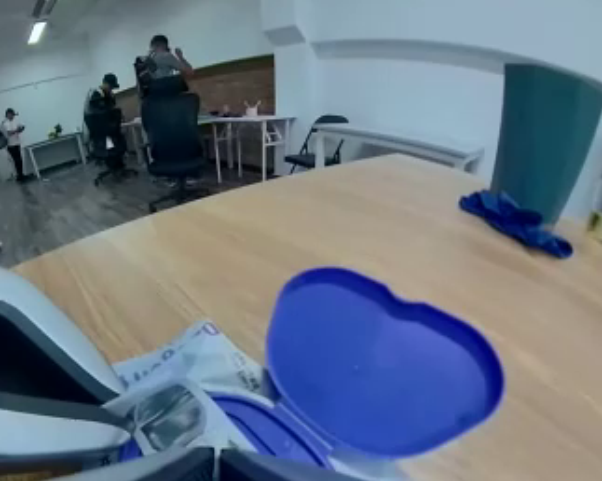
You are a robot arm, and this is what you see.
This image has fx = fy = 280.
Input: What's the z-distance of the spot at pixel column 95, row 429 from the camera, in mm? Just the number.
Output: 68
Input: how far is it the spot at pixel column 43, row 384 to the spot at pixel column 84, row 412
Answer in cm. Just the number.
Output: 3.3
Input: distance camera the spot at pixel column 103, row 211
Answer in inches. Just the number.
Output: 94.1
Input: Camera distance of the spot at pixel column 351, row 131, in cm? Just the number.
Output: 185.6
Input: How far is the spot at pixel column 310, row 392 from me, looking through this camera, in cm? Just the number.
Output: 11.3
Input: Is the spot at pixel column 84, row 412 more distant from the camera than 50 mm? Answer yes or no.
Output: yes
